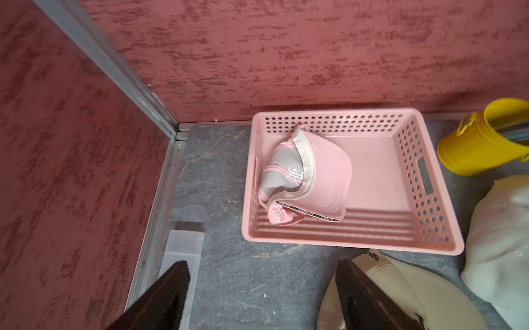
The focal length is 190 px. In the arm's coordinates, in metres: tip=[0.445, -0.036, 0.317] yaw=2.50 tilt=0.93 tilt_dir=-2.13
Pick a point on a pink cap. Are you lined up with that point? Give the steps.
Pink cap: at (320, 176)
Spot straight below the gripper: (280, 262)
Offset right in the image ~ 0.095 m
Offset up in the image ~ 0.156 m
Image right, in the arm's axes = (cos(yaw), sin(yaw)) = (cos(2.50), sin(2.50)) = (-0.801, 0.598)
Image up, in the arm's axes = (-sin(yaw), cos(yaw)) = (-0.598, -0.801)
Move = offset right * image right + offset up * image up = 0.095 * (-0.801, 0.598) + 0.156 * (-0.598, -0.801) = (-0.169, -0.068) m
New position = tip + move = (0.445, -0.036) + (-0.169, -0.068) = (0.276, -0.104) m
Length of the move = sqrt((-0.169)**2 + (-0.068)**2) = 0.182 m
Lined up (within 0.02 m)? 0.182 >= 0.02, so no
